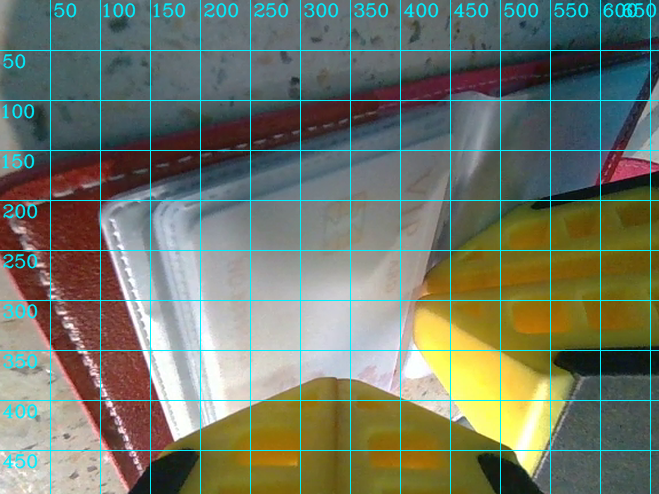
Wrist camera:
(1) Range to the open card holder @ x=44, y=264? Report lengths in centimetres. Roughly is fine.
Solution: Approximately 6 cm.
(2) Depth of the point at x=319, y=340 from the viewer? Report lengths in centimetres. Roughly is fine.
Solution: Roughly 10 cm from the viewpoint.
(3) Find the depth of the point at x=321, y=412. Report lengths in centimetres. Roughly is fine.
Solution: I'd estimate 8 cm.
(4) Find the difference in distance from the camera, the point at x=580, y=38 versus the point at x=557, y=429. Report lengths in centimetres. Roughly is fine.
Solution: The point at x=580, y=38 is farther by 2 cm.
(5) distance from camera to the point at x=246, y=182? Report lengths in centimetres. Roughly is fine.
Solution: Close to 7 cm.
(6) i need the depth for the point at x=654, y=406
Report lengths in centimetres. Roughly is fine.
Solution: Maybe 7 cm.
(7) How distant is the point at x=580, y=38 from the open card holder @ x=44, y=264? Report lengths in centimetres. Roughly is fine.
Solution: Roughly 12 cm in a straight line.
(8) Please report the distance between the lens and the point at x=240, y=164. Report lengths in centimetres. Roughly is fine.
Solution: 7 cm from the camera.
